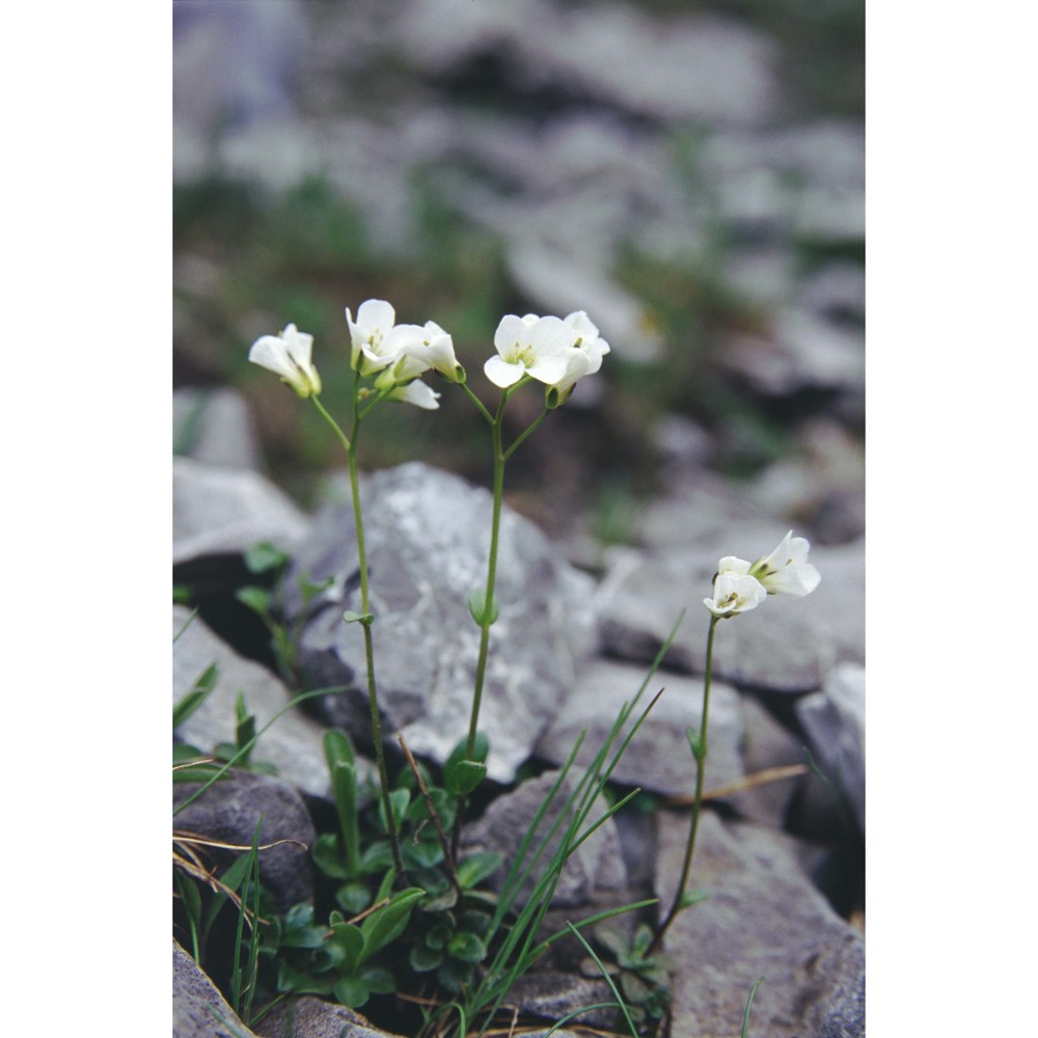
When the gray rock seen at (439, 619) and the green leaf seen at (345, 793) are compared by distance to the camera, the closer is the green leaf.
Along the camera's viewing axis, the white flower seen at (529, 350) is 9.7 inches out.
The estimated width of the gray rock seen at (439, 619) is 2.6 inches.
